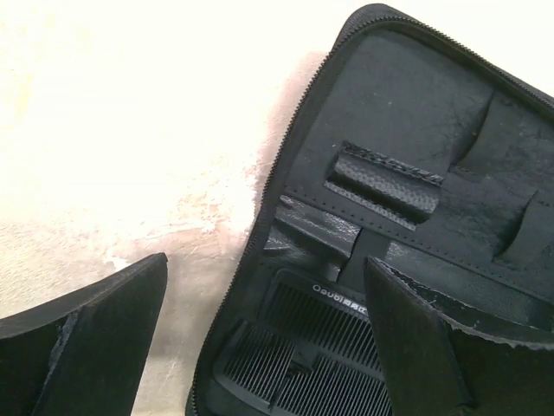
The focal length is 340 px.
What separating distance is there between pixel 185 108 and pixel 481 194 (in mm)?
156

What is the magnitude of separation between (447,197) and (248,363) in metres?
0.13

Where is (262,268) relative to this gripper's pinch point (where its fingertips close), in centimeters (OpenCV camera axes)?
(-0.1, 0.3, 1.4)

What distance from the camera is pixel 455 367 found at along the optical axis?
72mm

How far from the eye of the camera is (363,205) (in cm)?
16.2

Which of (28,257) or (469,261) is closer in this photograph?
(28,257)

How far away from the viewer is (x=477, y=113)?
0.16 m

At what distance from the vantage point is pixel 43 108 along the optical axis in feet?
0.50

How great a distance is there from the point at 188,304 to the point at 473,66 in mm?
172

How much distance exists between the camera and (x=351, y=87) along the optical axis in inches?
5.80

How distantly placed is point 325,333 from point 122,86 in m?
0.15

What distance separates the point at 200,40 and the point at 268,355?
0.16 meters

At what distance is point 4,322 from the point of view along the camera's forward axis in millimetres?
78

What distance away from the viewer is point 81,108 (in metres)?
0.15

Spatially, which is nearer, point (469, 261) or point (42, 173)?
point (42, 173)

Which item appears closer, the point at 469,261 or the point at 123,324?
the point at 123,324

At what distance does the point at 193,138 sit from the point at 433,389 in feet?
0.46

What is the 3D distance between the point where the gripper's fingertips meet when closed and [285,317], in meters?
0.03

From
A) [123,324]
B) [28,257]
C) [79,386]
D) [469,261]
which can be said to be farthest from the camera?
[469,261]

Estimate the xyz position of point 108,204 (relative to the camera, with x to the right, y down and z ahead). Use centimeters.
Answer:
(-8.0, -0.3, 15.5)

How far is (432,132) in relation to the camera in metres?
0.16

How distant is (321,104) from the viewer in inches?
5.81

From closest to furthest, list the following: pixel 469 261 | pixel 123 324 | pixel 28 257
1. pixel 123 324
2. pixel 28 257
3. pixel 469 261

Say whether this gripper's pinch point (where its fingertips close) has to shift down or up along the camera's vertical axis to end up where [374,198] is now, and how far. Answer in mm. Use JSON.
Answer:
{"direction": "up", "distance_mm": 30}

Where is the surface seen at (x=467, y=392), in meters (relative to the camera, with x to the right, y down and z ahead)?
(0.038, 0.037, 0.068)

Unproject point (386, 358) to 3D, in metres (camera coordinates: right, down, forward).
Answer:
(0.036, 0.051, 0.117)

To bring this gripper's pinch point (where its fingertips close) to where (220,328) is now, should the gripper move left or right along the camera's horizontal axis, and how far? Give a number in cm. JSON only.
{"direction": "left", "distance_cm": 2.0}
